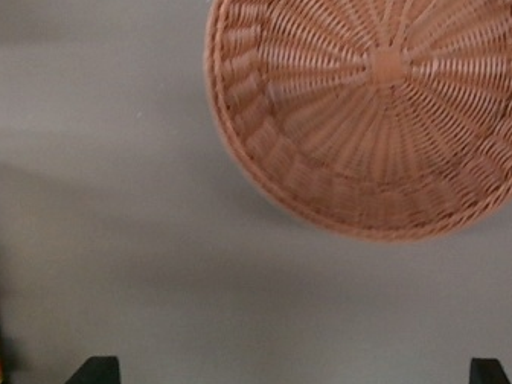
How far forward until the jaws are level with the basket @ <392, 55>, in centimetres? roughly 36.2 cm
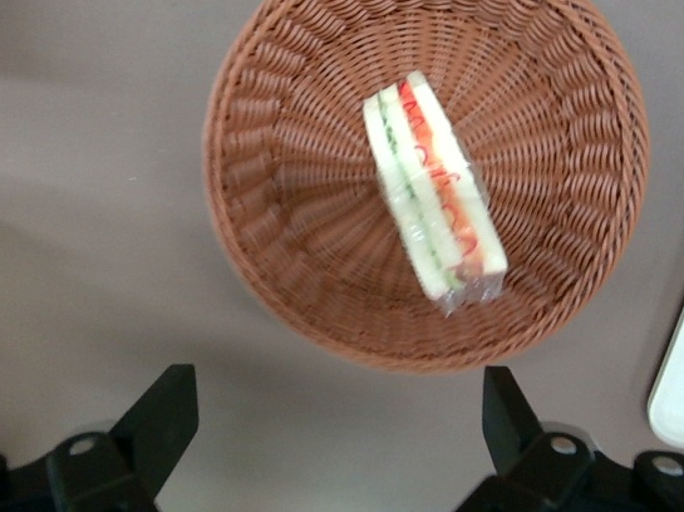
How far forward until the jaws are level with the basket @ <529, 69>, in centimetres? roughly 19.8 cm
